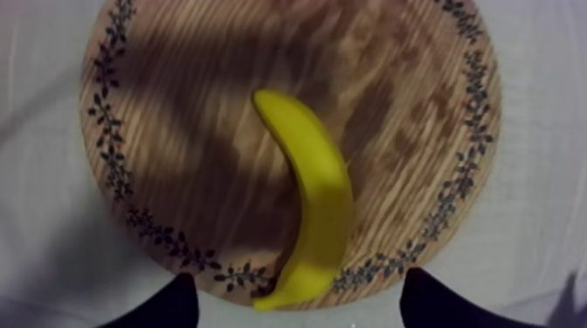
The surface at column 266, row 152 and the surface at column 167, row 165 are 3.2 inches apart.
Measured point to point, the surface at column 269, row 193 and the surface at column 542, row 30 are 12.0 inches apart.
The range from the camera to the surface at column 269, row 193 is 10.4 inches.
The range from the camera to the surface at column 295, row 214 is 10.6 inches.
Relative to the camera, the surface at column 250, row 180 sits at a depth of 10.3 inches.
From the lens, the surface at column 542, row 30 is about 9.6 inches away.
